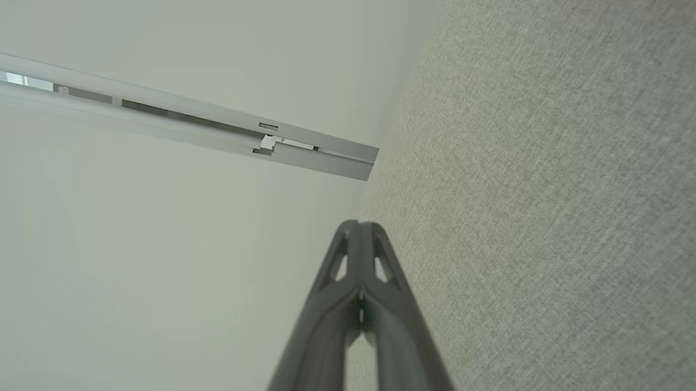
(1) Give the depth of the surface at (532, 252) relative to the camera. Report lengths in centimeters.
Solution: about 17.9 centimeters
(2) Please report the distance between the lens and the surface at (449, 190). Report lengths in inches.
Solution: about 10.2 inches
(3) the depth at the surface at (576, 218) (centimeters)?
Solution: about 16.0 centimeters
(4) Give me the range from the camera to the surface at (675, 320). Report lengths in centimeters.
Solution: about 11.9 centimeters
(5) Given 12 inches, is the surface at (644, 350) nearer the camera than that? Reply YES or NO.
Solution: YES
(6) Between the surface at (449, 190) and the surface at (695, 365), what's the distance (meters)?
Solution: about 0.162 meters
